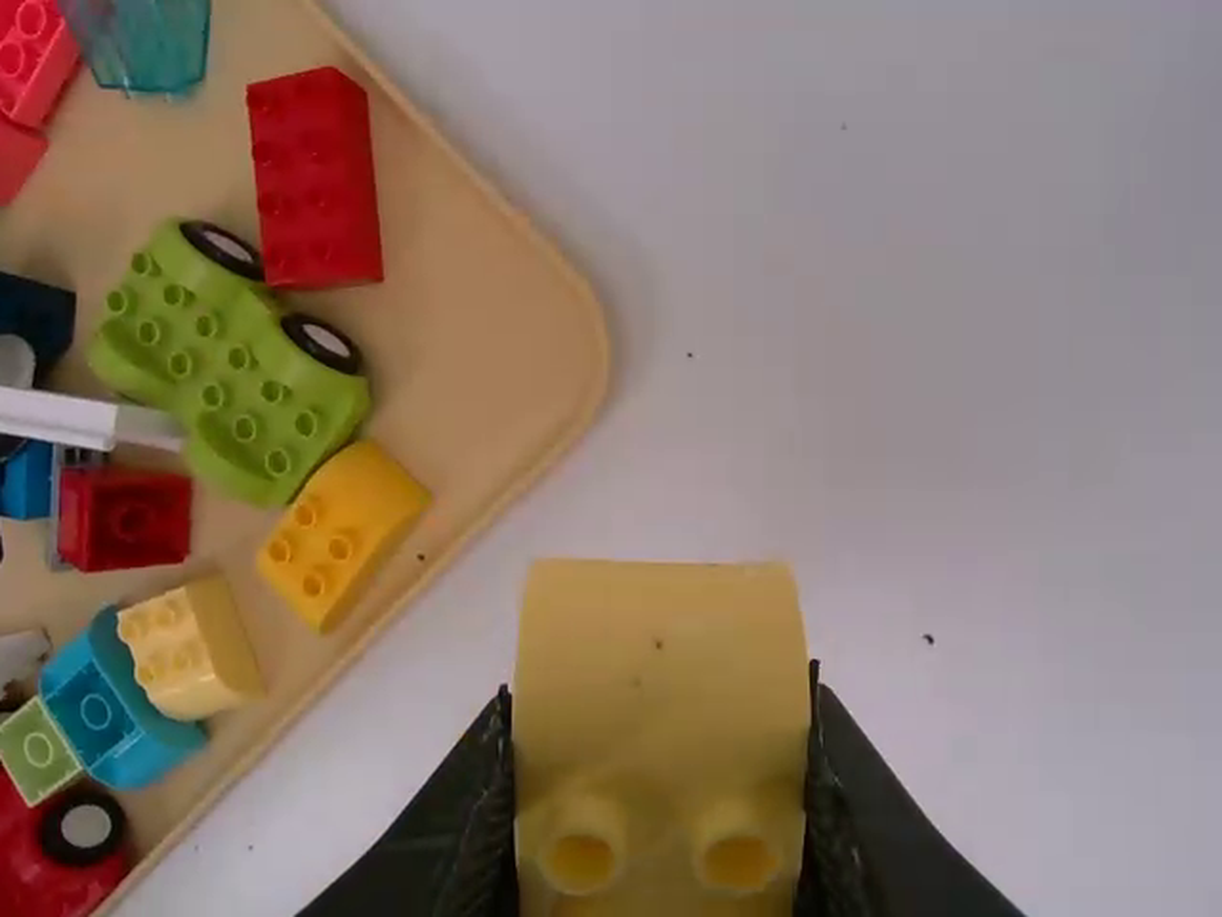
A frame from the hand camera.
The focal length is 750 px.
The long red block at [312, 142] — real length in inches? Use a full sentence.
Answer: In the real world, the longest dimension of the long red block at [312, 142] is about 2.6 inches.
Across, is the long red block at [312, 142] bigger than 0.76 inches?
Answer: Yes.
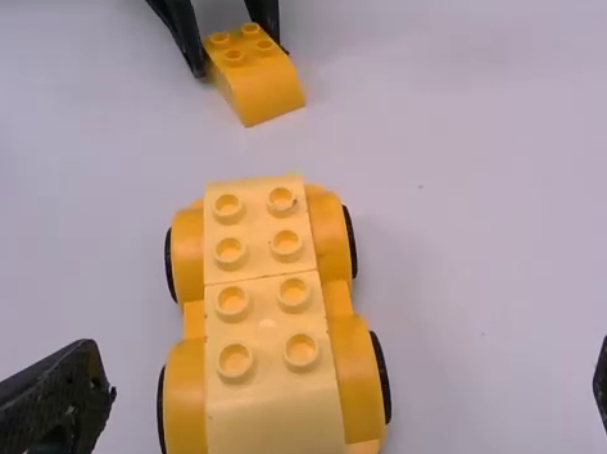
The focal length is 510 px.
Across, is the block at [253, 73] bigger than 0.64 inches?
Answer: Yes.
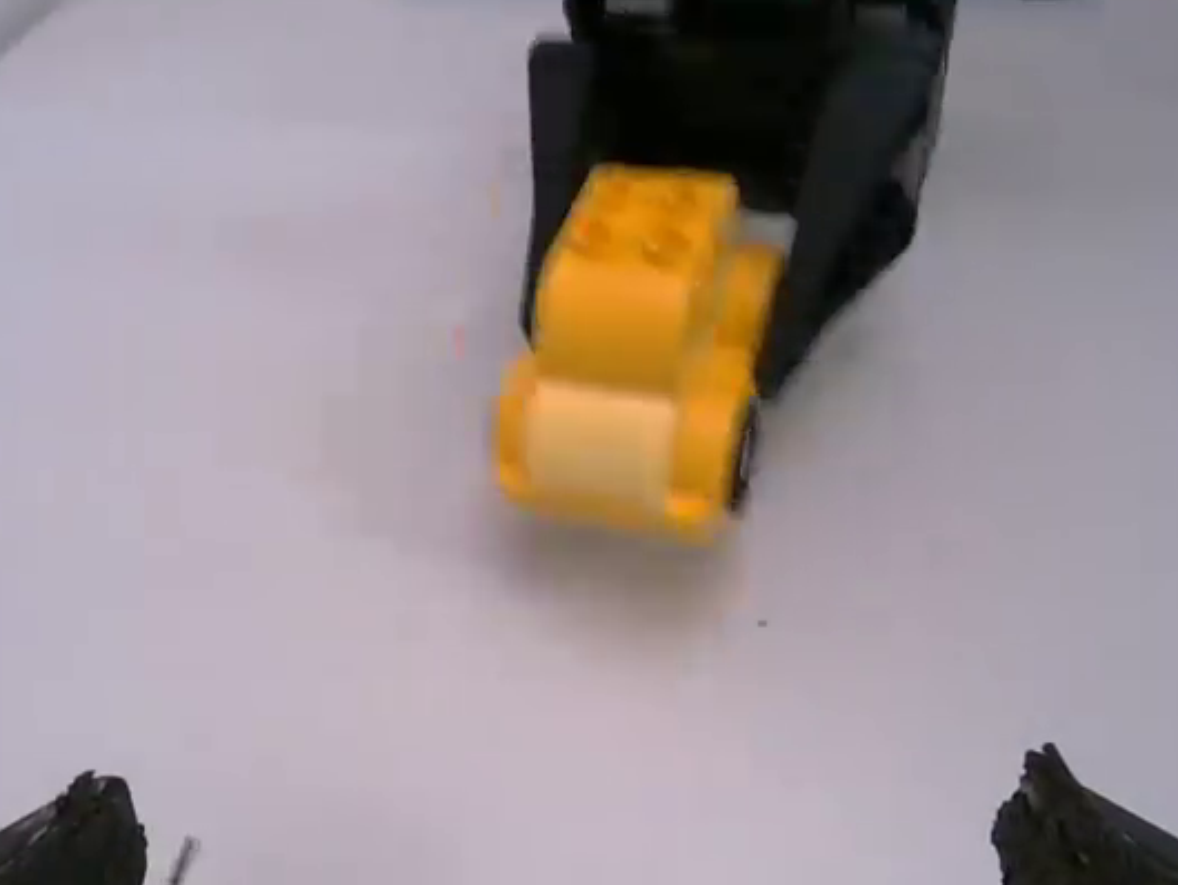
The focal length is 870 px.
Across, is the yellow car bigger than 1.3 inches?
Answer: Yes.
